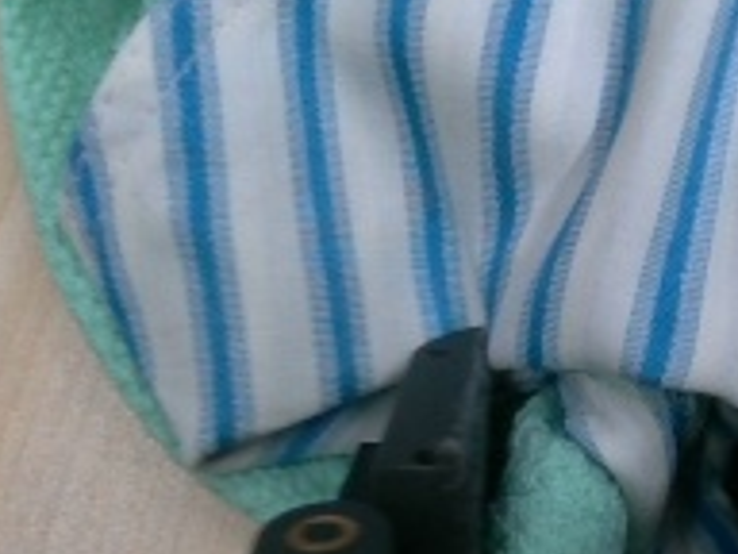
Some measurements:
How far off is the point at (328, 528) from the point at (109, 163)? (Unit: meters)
0.053 meters
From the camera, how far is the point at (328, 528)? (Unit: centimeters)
6.9 centimeters
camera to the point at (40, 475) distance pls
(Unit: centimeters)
11.8 centimeters
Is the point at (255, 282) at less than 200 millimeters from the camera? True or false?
true
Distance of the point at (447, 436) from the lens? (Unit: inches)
2.9 inches
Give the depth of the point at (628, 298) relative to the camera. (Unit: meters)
0.079 meters
